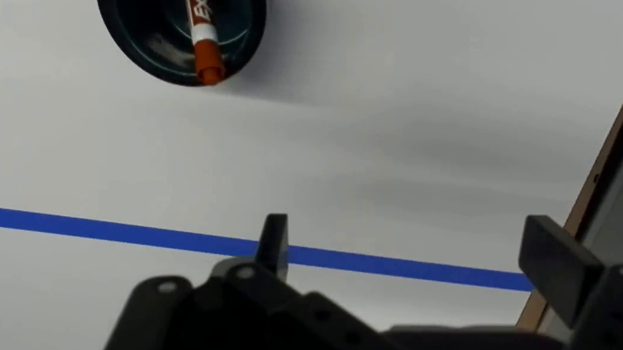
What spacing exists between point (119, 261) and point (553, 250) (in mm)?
452

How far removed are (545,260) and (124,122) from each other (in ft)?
1.215

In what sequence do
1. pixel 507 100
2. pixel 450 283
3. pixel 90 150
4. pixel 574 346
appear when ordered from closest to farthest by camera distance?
pixel 574 346, pixel 507 100, pixel 90 150, pixel 450 283

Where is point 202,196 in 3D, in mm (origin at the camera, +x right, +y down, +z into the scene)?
(-110, 22, 441)

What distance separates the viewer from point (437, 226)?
17.92 inches

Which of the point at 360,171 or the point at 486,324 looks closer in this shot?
the point at 360,171

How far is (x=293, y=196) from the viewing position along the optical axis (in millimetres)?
440

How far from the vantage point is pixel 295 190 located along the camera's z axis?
17.18 inches

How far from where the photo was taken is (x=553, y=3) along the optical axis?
35.5cm

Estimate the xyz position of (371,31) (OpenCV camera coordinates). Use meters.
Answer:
(0.051, -0.120, 0.366)

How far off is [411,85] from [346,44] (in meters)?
0.068

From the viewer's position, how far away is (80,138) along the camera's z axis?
41.3 cm

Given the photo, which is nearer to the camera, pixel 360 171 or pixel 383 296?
pixel 360 171

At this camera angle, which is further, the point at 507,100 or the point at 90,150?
the point at 90,150

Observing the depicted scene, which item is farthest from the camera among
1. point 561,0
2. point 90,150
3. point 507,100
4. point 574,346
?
point 90,150

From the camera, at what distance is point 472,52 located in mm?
373

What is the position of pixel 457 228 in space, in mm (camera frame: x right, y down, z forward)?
(154, 57, 457)

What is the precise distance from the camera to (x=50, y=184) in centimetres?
43.6

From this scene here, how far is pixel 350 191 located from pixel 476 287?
0.640 feet

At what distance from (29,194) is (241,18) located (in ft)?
0.928

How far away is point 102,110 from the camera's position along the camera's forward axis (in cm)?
40.0

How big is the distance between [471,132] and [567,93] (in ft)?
0.289

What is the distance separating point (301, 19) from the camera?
363 mm
